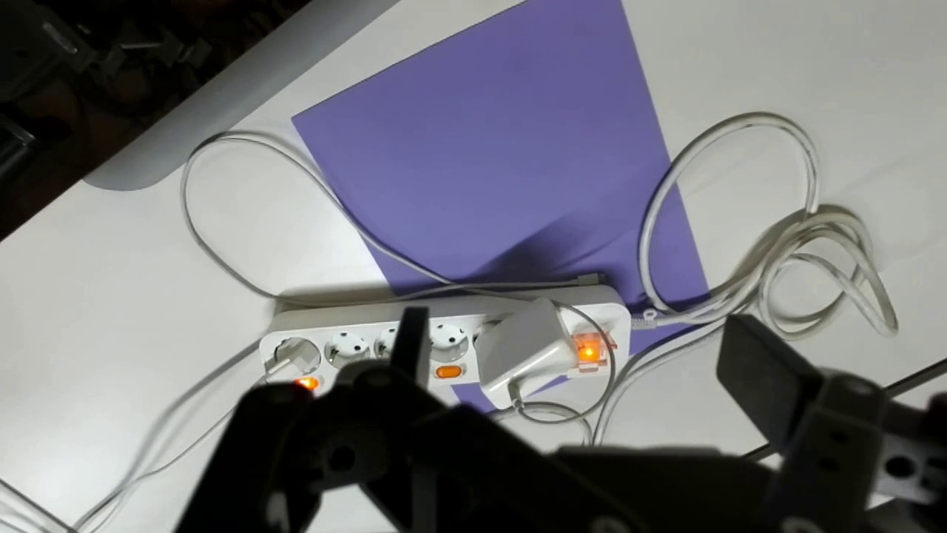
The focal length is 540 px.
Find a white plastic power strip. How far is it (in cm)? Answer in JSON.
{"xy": [444, 314], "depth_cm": 45.4}
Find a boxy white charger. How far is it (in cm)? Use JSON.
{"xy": [525, 341], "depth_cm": 40.4}
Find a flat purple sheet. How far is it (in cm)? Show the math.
Pixel: (511, 147)
Opposite edges: (388, 246), (656, 116)
Apparent size = √((656 − 388)² + (246 − 116)²) = 298 px
Real size ≈ 24.3 cm
Distance from the camera = focal length × real size / apparent size = 540 × 24.3 / 298 = 44.0 cm
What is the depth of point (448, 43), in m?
0.399
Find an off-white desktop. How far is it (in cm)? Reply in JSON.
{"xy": [111, 296], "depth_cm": 47.1}
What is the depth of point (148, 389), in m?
0.514
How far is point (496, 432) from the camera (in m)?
0.092
